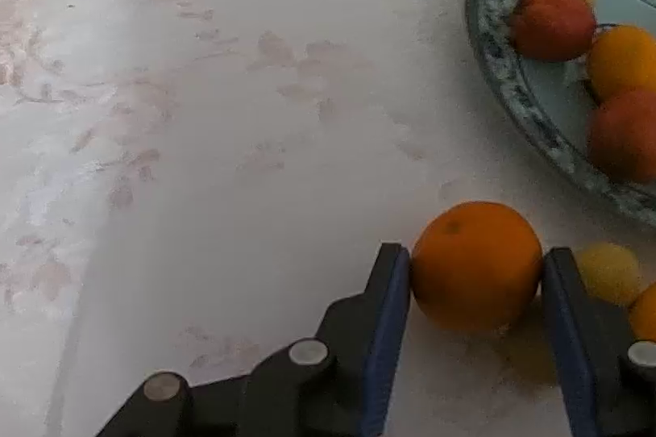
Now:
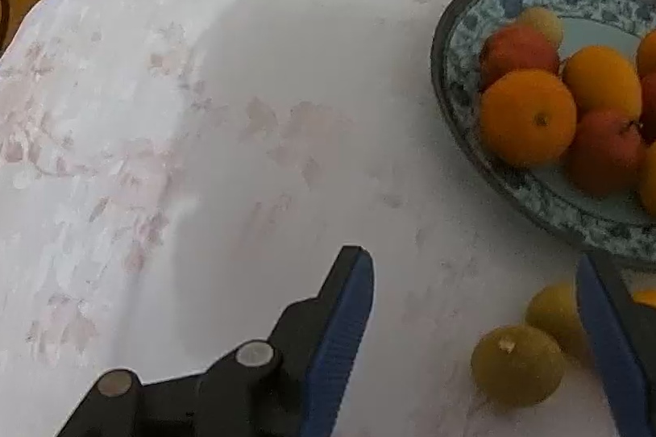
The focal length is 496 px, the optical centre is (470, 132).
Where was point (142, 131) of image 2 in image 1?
[139, 57]
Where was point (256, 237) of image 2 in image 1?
[262, 180]
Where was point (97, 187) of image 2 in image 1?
[84, 116]
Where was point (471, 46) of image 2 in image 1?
out of view
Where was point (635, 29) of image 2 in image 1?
out of view
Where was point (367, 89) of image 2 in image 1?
[390, 32]
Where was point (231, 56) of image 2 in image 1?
out of view
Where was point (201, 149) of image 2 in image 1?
[205, 81]
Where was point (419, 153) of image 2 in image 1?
[444, 103]
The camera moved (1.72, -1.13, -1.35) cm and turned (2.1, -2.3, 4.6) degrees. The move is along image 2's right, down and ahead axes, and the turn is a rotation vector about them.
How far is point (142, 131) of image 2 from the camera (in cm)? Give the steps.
Match in image 1: (139, 57)
Lens distortion: too large to triangulate
Depth by eye ≈ 16.6 cm
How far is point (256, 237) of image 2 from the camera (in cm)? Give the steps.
Match in image 1: (262, 180)
Lens distortion: too large to triangulate
Depth by eye ≈ 15.4 cm
